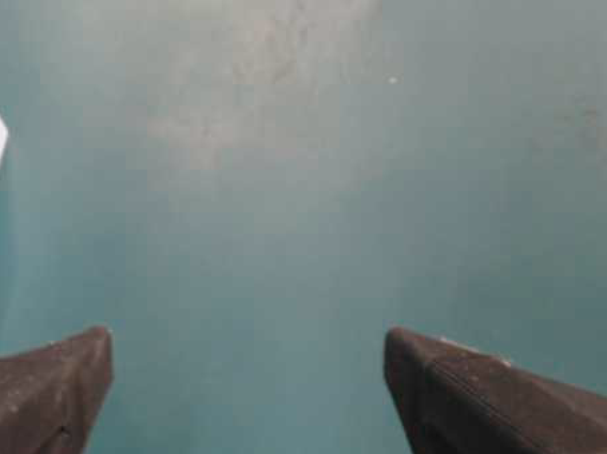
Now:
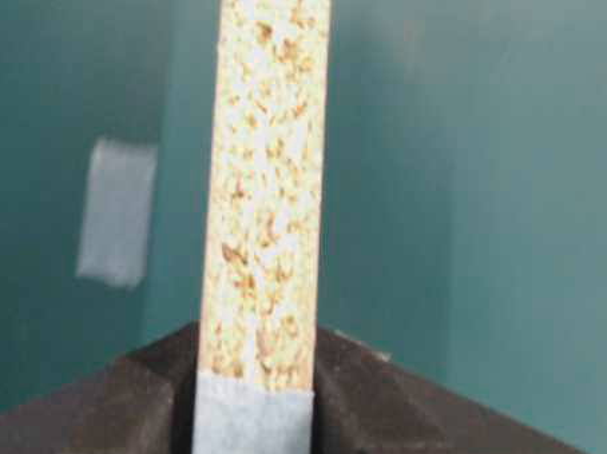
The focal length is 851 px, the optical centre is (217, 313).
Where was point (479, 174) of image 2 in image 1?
[253, 236]
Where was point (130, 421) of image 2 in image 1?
on the gripper
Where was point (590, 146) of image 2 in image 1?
[345, 219]
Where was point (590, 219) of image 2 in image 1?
[342, 277]
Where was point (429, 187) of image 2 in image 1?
[211, 244]
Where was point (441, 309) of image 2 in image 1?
[212, 344]
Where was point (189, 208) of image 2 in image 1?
[4, 248]
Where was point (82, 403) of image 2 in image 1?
on the gripper
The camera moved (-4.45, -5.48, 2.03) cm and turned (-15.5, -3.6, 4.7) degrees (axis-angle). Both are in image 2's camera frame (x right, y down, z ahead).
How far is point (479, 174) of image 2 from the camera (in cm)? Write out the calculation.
Same point in image 1: (253, 236)
Lens distortion: small
Without the rotation = (253, 236) rotated by (15.5, 3.6, -4.7) degrees = (294, -14)
Parallax in y = -14 - 174 = -188 px
Pixels from centre = -14 - 313 = -327 px
Depth = (focal length * move down - pixels from centre * move ahead) / parallax = (851 * (-5.48) - (-327) * 2.03) / (-188) = (-4663.48 - (-663.81)) / (-188) = -3999.67 / (-188) = 21.3 cm
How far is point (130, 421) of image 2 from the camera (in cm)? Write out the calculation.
Same point in image 1: it moves with the camera, so can't triangulate
Depth by eye: about 9.3 cm
